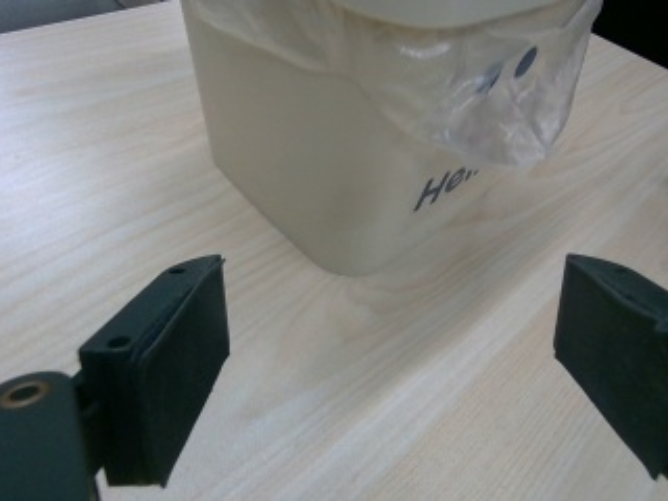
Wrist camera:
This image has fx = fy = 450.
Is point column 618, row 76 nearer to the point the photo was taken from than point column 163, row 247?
No

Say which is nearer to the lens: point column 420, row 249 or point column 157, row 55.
Point column 420, row 249

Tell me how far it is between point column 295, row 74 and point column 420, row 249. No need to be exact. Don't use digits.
Thirteen centimetres

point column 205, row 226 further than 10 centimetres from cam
Yes

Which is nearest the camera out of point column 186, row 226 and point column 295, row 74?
Point column 295, row 74

